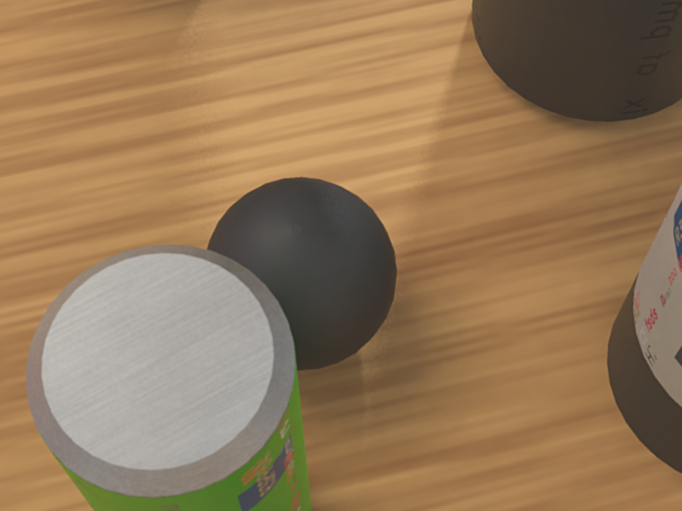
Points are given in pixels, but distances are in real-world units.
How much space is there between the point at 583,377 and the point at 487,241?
0.178 feet

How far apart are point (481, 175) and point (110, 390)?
20.3cm

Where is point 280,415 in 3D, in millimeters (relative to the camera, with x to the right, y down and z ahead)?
(-12, 31, 240)

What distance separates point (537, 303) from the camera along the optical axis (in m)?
0.392

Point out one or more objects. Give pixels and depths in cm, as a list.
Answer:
- ball (314, 262): 33.8 cm

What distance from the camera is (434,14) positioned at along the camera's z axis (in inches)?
17.36

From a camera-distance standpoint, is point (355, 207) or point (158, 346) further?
point (355, 207)

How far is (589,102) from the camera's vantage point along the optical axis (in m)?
0.405

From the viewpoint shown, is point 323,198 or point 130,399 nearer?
point 130,399

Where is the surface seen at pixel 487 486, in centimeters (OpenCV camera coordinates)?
(4.3, 6.8, 36.6)

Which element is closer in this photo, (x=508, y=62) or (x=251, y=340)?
(x=251, y=340)

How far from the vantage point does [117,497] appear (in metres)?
0.238

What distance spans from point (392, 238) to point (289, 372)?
0.538 feet

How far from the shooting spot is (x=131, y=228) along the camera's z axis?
40.4 centimetres

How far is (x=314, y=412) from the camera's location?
37.6 cm

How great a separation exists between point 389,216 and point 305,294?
0.250 feet

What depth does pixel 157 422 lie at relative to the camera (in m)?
0.235

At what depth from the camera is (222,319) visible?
0.802 ft
